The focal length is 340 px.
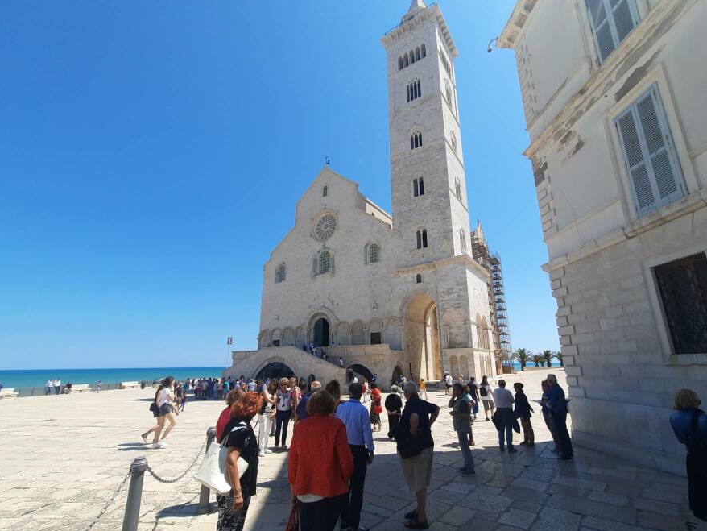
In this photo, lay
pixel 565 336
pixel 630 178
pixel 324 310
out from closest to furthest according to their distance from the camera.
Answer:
pixel 630 178
pixel 565 336
pixel 324 310

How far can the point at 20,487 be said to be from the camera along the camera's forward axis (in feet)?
19.1

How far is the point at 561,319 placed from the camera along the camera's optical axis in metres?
8.10

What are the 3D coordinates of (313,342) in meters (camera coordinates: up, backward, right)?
(-6.26, -27.83, -3.12)

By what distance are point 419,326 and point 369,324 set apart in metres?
3.87

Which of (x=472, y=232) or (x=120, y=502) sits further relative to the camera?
(x=472, y=232)

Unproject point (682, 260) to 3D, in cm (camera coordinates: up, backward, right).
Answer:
(7, -559, 566)

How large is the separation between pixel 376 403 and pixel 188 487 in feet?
18.6

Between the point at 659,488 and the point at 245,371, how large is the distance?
23.7 m

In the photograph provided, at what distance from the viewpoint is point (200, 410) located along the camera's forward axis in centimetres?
1631

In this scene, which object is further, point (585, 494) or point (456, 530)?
point (585, 494)

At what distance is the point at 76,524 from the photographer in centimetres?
439

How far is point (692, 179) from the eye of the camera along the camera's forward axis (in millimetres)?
5500

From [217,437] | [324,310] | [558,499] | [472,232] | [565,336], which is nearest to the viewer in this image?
[217,437]

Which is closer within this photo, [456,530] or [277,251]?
[456,530]

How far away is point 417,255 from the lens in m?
24.9

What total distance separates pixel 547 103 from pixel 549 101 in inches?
4.3

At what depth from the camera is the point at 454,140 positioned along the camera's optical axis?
28.5 m

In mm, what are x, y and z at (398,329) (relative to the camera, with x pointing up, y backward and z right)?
(-4621, -24040, 3300)

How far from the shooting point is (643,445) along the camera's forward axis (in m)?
5.83

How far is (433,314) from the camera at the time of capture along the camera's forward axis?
1163 inches

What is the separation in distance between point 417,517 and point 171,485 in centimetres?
429

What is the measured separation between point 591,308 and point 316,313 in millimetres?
22760
